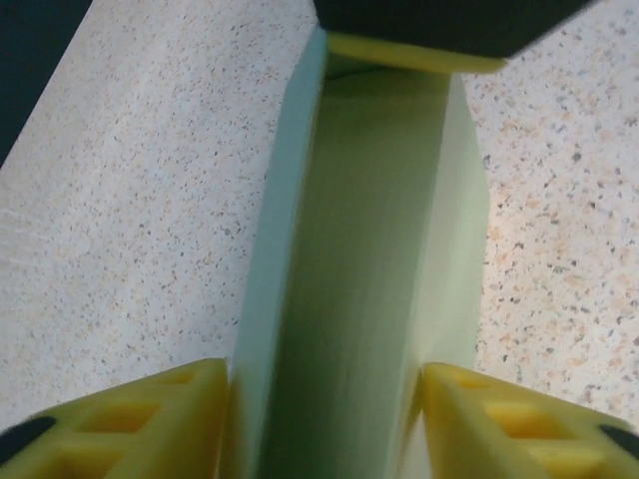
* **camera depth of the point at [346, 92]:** 82 millimetres
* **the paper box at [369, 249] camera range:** 75 millimetres
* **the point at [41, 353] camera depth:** 303 millimetres
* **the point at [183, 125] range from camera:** 300 millimetres
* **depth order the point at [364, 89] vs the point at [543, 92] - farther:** the point at [543, 92]
